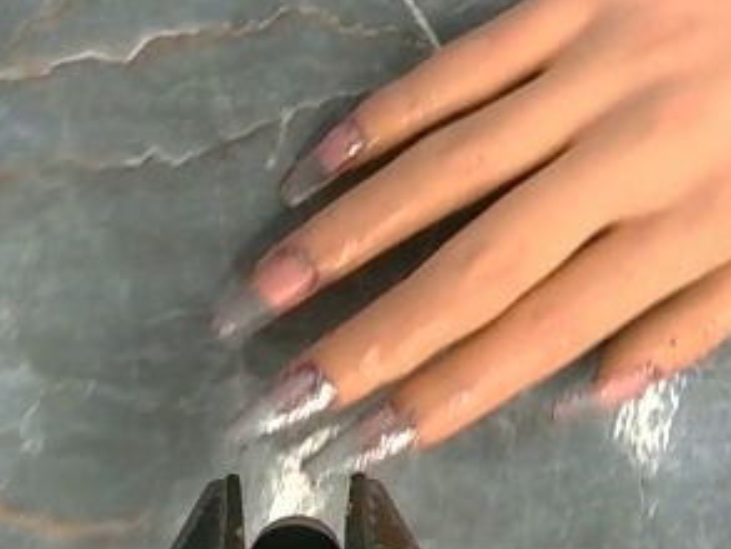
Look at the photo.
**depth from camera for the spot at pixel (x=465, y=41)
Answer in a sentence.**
In this image, the depth of the spot at pixel (x=465, y=41) is roughly 206 mm.

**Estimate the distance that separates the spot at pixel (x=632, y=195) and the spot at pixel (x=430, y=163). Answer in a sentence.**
Measured point to point, the spot at pixel (x=632, y=195) and the spot at pixel (x=430, y=163) are 41 mm apart.

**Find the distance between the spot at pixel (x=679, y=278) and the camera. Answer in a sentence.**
The spot at pixel (x=679, y=278) has a depth from the camera of 207 mm.

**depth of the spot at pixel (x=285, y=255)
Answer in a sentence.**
The spot at pixel (x=285, y=255) sits 196 mm from the camera.

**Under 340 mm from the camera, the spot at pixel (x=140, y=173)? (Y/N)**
Y.

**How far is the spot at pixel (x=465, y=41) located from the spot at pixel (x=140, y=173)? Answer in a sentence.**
The direct distance between the spot at pixel (x=465, y=41) and the spot at pixel (x=140, y=173) works out to 71 mm.

